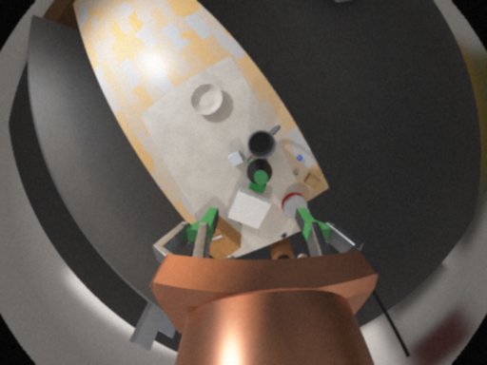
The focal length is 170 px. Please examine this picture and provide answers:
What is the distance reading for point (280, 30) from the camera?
3.047 ft

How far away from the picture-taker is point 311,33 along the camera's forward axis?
3.006 ft

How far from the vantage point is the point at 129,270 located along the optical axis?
0.43m

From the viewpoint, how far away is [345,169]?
1.24 metres

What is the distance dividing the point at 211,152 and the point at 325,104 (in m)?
1.04

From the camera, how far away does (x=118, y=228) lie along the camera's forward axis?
480 mm

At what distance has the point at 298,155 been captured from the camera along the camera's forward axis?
20.37 inches

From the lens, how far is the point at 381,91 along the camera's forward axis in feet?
3.31

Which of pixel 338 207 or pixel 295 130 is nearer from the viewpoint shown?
pixel 295 130

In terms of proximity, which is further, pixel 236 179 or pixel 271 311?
pixel 236 179

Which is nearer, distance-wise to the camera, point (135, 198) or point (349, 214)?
point (135, 198)

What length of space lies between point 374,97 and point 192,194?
1.57 metres

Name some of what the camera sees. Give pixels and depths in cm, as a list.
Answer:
- block [258,187]: 53.0 cm
- cube [236,159]: 49.4 cm
- box [249,208]: 53.1 cm
- mug [263,143]: 50.6 cm
- bottle [259,166]: 39.4 cm
- bowl [205,99]: 47.1 cm

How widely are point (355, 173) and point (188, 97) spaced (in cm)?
137.4

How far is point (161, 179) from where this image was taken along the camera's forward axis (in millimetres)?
556

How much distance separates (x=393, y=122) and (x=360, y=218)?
3.225ft

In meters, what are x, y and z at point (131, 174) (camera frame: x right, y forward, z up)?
(-0.521, 0.683, 0.038)

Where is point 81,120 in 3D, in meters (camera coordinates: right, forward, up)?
(-0.715, 0.479, 0.275)
